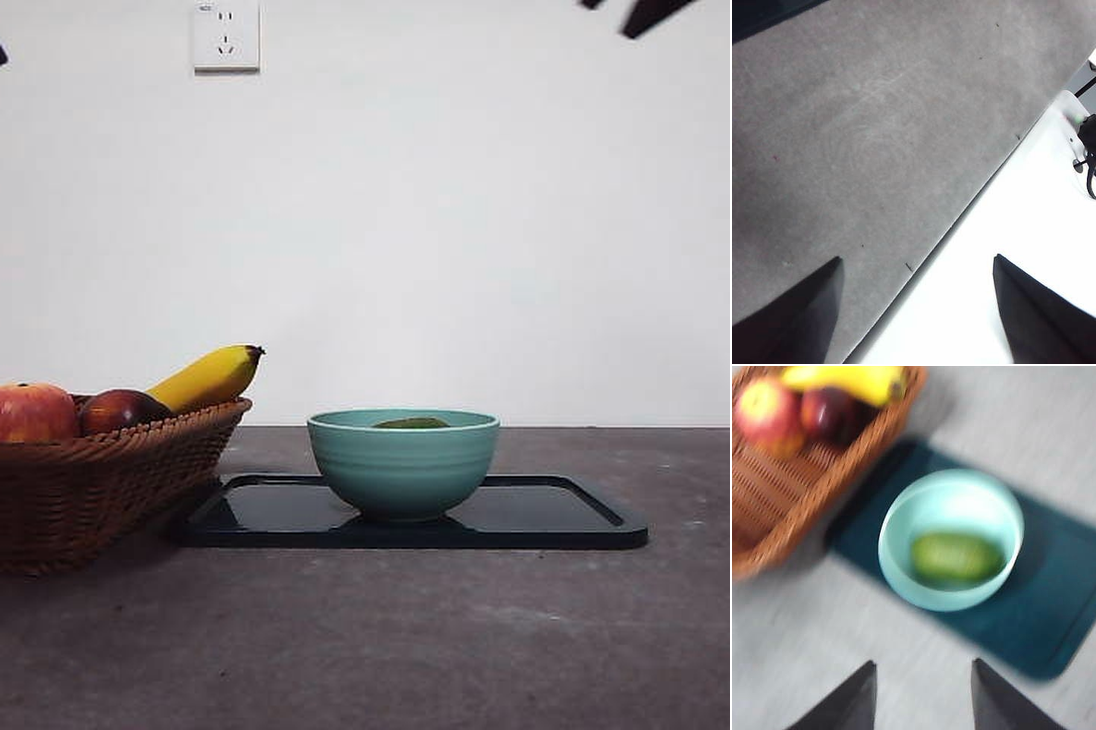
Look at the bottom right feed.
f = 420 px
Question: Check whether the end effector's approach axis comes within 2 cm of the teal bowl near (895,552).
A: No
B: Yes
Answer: A

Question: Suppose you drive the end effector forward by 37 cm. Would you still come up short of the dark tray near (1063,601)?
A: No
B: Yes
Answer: A

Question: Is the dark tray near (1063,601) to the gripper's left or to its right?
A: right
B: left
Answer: A

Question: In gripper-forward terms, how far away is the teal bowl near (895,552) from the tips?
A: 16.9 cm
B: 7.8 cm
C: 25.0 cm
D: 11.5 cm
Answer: C

